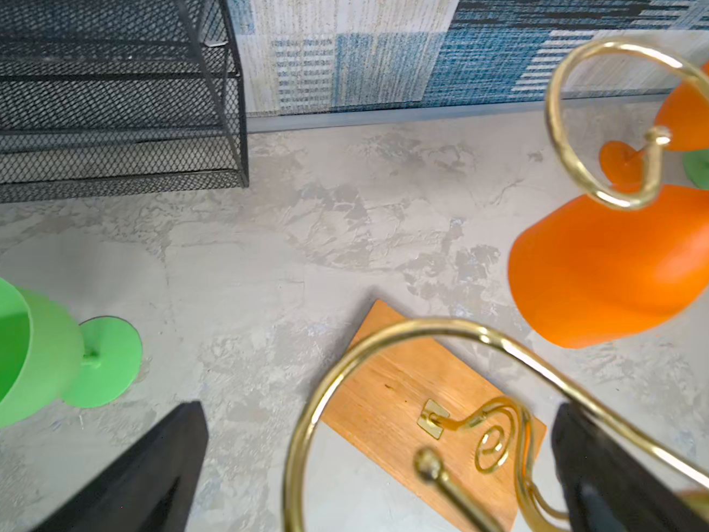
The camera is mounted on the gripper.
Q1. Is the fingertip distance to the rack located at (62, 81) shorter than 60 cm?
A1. yes

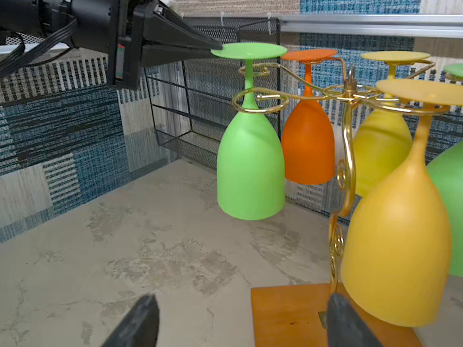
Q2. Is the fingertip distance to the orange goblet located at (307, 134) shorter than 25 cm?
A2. no

